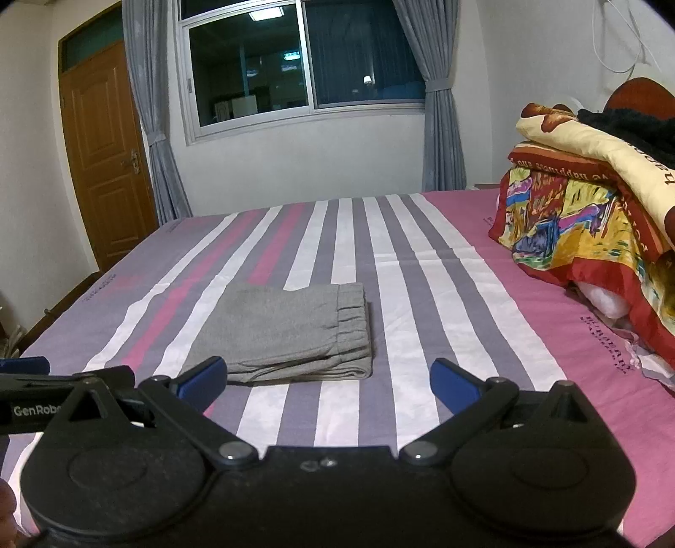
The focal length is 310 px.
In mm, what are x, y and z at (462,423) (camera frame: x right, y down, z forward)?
(32, 32, 64)

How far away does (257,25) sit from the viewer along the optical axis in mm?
1587

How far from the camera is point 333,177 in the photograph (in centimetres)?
203.8

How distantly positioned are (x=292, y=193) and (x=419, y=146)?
94.7cm

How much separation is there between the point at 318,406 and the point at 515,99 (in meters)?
2.057

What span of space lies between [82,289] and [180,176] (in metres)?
1.394

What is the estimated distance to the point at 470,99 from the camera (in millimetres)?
1737

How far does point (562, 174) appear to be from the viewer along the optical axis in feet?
1.864

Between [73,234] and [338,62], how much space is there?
261.0cm

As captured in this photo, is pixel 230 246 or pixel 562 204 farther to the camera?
pixel 230 246

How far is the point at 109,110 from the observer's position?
1.711 meters

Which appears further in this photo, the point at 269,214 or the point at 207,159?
the point at 207,159

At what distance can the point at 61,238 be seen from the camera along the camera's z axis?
1.938m

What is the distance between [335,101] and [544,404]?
2.233m

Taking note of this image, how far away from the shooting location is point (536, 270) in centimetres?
63.1

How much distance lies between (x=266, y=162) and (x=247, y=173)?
0.517ft

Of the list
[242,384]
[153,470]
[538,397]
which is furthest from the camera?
[242,384]

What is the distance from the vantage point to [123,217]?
212.2 centimetres

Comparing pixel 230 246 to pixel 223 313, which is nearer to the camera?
pixel 223 313

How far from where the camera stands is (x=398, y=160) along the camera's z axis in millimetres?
1977

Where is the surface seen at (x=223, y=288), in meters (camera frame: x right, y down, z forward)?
(-0.256, -0.003, 0.743)

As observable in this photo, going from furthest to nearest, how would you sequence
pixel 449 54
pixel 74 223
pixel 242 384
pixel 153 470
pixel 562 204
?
pixel 74 223, pixel 449 54, pixel 562 204, pixel 242 384, pixel 153 470

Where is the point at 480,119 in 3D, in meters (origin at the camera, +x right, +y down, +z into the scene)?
(1.093, -1.212, 1.796)
